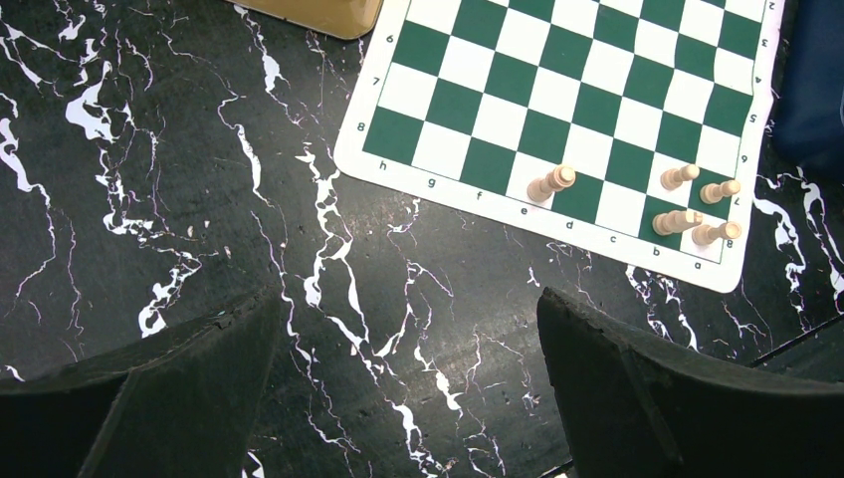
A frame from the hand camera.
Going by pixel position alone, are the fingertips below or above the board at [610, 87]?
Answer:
In the image, the fingertips are below the board at [610, 87].
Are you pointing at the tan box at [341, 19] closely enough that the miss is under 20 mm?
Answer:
No
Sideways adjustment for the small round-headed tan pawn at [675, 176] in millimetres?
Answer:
It's 207 mm right.
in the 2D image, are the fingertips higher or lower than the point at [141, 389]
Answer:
The fingertips are higher in the 2D image.
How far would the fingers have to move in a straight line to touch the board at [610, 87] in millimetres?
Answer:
About 292 mm straight-line.
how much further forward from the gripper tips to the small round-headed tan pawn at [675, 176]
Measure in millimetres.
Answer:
172 mm ahead.
